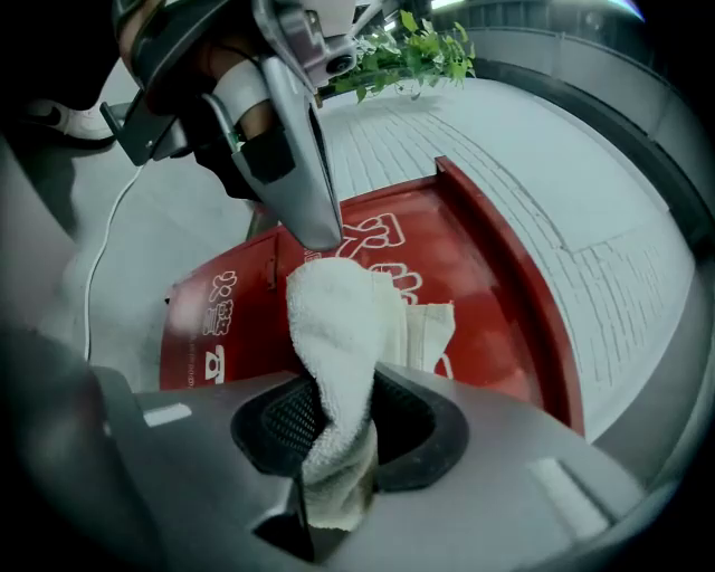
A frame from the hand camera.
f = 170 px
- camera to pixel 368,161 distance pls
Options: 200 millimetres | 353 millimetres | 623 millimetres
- 623 millimetres
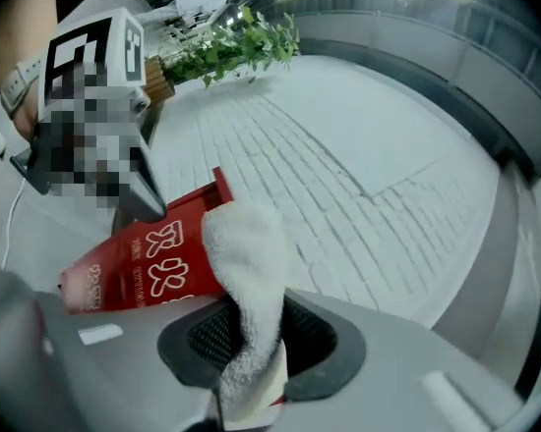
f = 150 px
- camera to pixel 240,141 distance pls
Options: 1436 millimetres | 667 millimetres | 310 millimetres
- 667 millimetres
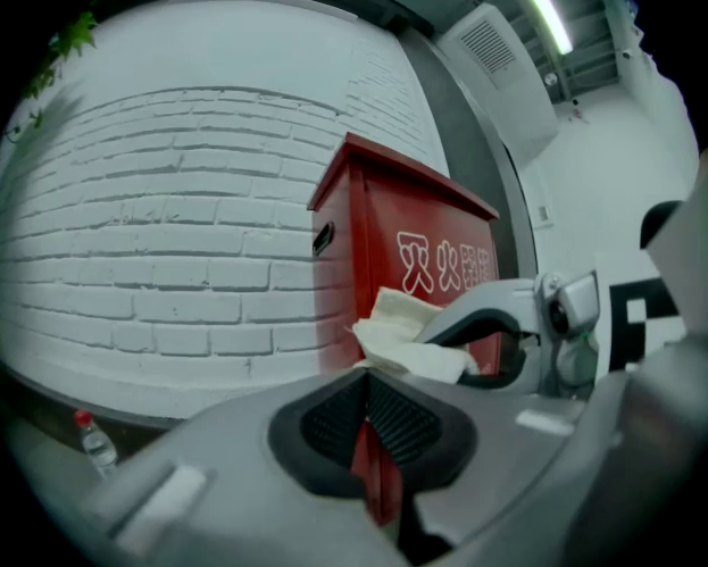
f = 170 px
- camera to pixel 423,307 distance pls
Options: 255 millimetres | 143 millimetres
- 143 millimetres
